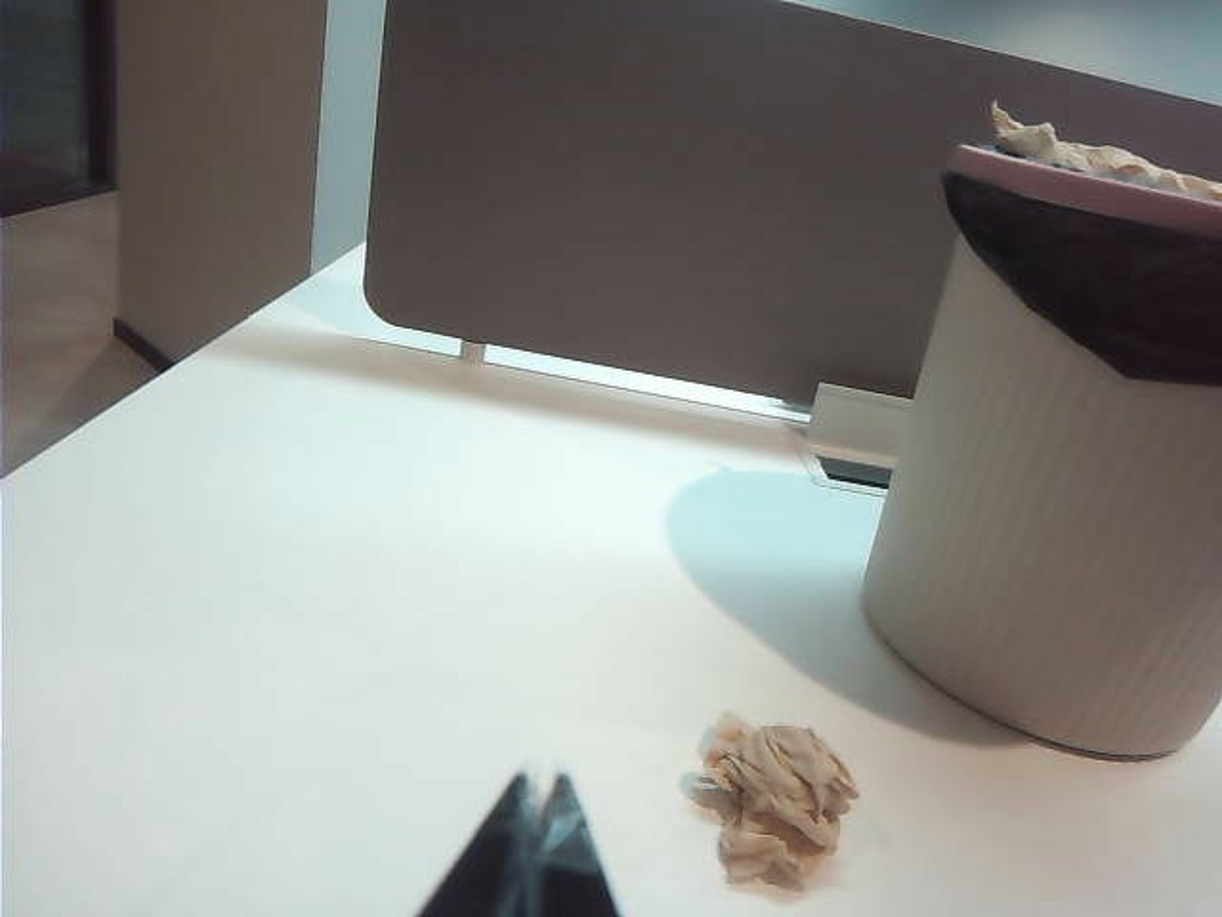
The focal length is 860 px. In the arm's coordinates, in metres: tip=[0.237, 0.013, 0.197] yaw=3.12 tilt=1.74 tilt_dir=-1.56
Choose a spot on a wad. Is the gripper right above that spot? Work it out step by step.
Wad: pixel (774, 799)
Where the gripper would land: below the picture
Offset right in the picture ≈ 0.095 m
Offset up in the picture ≈ 0.193 m
Picture right, in the arm's axes = (cos(yaw), sin(yaw)) = (cos(3.12), sin(3.12)) = (-1.000, 0.022)
Picture up, in the arm's axes = (-sin(yaw), cos(yaw)) = (-0.022, -1.000)
Move = offset right · picture right + offset up · picture up = 0.095 · (-1.000, 0.022) + 0.193 · (-0.022, -1.000) = (-0.099, -0.191) m
New position = tip + move = (0.237, 0.013) + (-0.099, -0.191) = (0.138, -0.178) m
Distance to move = √((-0.099)² + (-0.191)²) = 0.215 m
Lined up (within 0.02 m)? 0.215 ≥ 0.02, so no
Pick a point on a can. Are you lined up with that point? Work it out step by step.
Can: pixel (1053, 495)
Where the gripper would land: below the picture
Offset right in the picture ≈ 0.212 m
Offset up in the picture ≈ 0.294 m
Picture right, in the arm's axes = (cos(yaw), sin(yaw)) = (cos(3.12), sin(3.12)) = (-1.000, 0.022)
Picture up, in the arm's axes = (-sin(yaw), cos(yaw)) = (-0.022, -1.000)
Move = offset right · picture right + offset up · picture up = 0.212 · (-1.000, 0.022) + 0.294 · (-0.022, -1.000) = (-0.218, -0.289) m
New position = tip + move = (0.237, 0.013) + (-0.218, -0.289) = (0.019, -0.276) m
Distance to move = √((-0.218)² + (-0.289)²) = 0.362 m
Lined up (within 0.02 m)? 0.362 ≥ 0.02, so no
